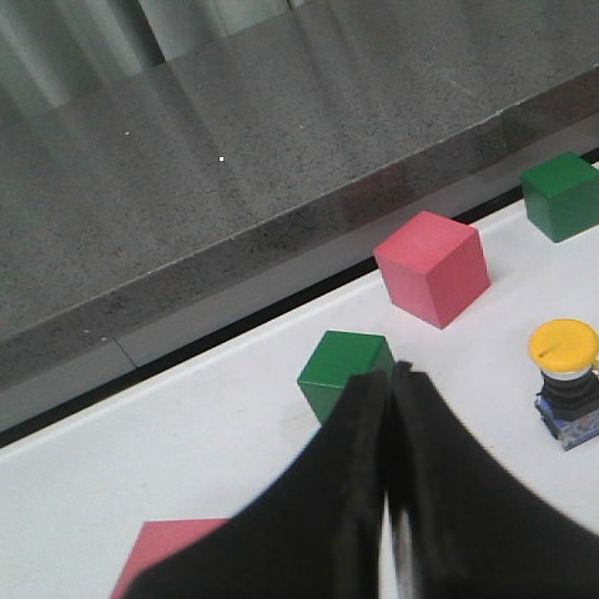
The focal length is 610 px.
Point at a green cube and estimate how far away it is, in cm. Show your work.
Position in the image: (564, 192)
Edge pixels: (549, 161), (581, 231)
Size in the image = √((581 − 549)² + (231 − 161)²) = 77 px
Actual size ≈ 6.5 cm
Distance = focal length × actual size ÷ size in the image = 610 × 6.5 ÷ 77 = 51.5 cm
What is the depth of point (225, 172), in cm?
58.7
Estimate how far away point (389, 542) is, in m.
0.363
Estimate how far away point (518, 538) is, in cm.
6.2
